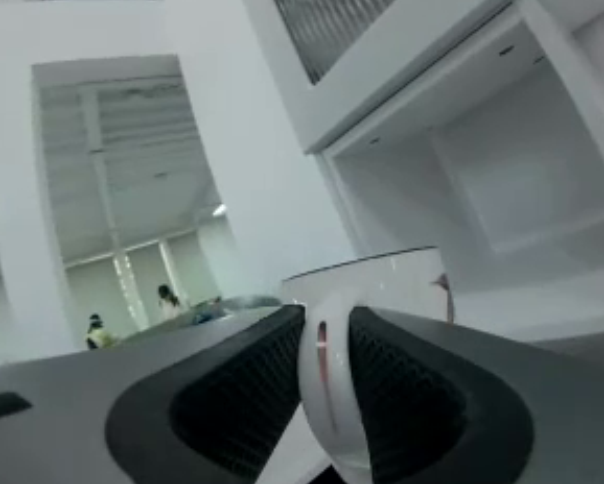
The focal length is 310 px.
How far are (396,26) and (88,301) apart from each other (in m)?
6.993

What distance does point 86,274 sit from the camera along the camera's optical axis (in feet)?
18.921

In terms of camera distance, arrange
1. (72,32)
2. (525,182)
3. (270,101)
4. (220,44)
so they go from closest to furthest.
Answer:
(525,182), (270,101), (220,44), (72,32)

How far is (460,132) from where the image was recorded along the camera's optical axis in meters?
0.463

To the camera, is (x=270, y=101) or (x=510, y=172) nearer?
(x=510, y=172)

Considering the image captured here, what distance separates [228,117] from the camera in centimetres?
121.4

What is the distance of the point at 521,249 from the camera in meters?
0.454

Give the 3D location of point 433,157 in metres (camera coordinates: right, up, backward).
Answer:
(0.221, 0.135, -0.486)

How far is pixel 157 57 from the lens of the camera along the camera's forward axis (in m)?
1.533

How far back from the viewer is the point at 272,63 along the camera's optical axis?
39.2cm

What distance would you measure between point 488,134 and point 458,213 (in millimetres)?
141

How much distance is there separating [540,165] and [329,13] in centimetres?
37.3

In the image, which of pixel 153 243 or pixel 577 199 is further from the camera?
pixel 153 243

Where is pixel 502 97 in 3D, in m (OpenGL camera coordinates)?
(0.303, 0.204, -0.382)

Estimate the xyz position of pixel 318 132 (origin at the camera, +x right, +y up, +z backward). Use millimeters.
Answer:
(19, 129, -360)

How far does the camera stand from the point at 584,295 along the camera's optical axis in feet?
0.778

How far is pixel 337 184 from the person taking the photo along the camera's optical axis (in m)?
0.393

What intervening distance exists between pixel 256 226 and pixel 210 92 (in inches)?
25.37

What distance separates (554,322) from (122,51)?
2.024m

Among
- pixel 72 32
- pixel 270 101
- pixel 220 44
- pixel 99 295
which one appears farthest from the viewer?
pixel 99 295

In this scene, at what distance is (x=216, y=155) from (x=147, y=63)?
0.777m

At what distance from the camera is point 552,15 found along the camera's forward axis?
0.144 metres

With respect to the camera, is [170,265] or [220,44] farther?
[170,265]
